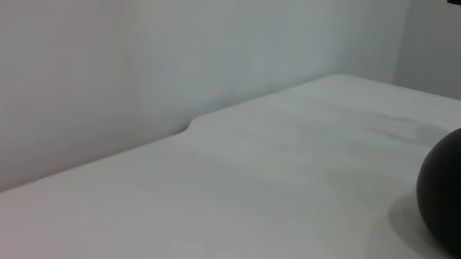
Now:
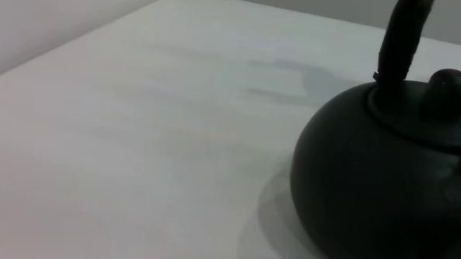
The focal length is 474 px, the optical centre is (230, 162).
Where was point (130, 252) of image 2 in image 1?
[293, 220]
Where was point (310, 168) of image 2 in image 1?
[432, 173]
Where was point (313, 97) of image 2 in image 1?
hidden
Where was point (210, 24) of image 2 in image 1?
[360, 98]
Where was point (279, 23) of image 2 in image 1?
[421, 102]
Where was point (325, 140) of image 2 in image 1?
[446, 154]
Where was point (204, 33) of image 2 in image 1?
[355, 104]
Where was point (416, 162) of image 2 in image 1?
out of view
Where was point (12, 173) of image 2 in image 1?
[216, 168]
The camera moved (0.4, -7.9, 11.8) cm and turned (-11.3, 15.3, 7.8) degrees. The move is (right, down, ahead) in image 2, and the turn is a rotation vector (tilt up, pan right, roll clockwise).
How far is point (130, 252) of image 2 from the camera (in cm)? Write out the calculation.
Match in image 1: (293, 220)
Lens distortion: small
With the camera's turn undone = (293, 220) rotated by (11.3, -15.3, -7.8) degrees = (167, 126)
Parallax in y = 126 - 252 = -126 px
Pixels from centre = 126 - 162 = -36 px
Depth = (focal length * move down - pixels from centre * move ahead) / parallax = (474 * (-7.9) - (-36) * 11.8) / (-126) = (-3744.6 - (-424.8)) / (-126) = -3319.8 / (-126) = 26.3 cm
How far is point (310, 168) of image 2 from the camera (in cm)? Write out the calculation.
Match in image 1: (432, 173)
Lens distortion: small
With the camera's turn undone = (432, 173) rotated by (11.3, -15.3, -7.8) degrees = (291, 63)
Parallax in y = 63 - 168 = -105 px
Pixels from centre = 63 - 162 = -99 px
Depth = (focal length * move down - pixels from centre * move ahead) / parallax = (474 * (-7.9) - (-99) * 11.8) / (-105) = (-3744.6 - (-1168.2)) / (-105) = -2576.4 / (-105) = 24.5 cm
